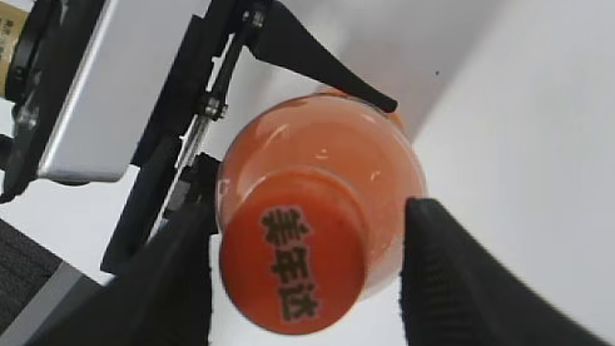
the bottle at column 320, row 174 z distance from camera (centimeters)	13.0
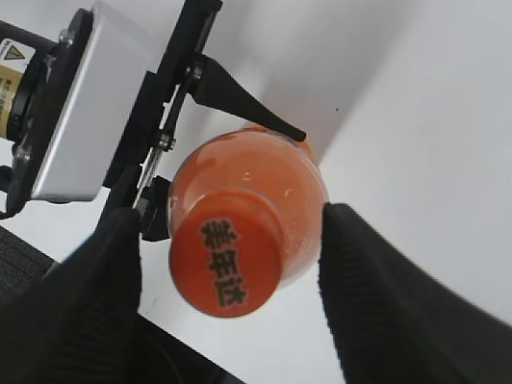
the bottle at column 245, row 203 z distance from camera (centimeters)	12.5
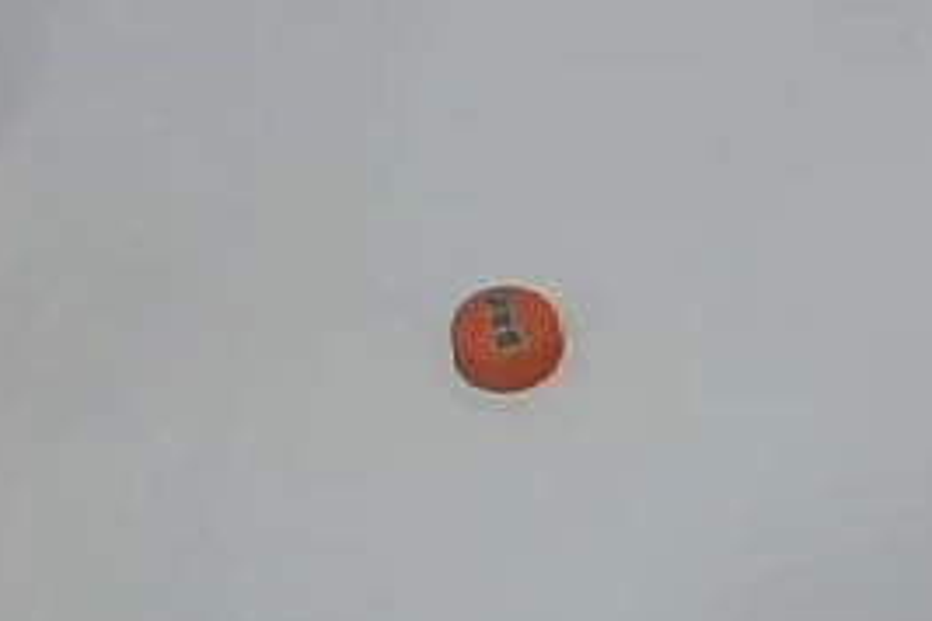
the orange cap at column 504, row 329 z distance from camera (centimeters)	45.8
